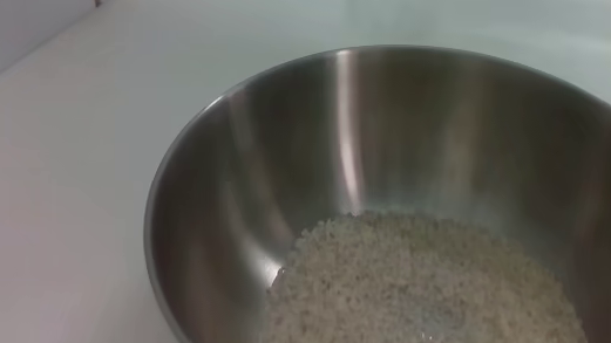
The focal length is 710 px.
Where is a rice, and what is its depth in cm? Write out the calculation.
Location: (422, 299)
Edges: (270, 290), (562, 290)
Size in the image = 562 - 270 = 292 px
Physical size ≈ 14.2 cm
Depth = focal length * physical size / size in the image = 710 * 14.2 / 292 = 34.5 cm
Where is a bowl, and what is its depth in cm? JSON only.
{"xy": [352, 123], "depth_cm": 38.8}
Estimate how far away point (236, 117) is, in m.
0.346
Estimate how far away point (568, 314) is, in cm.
34.0
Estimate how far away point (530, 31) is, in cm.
55.6
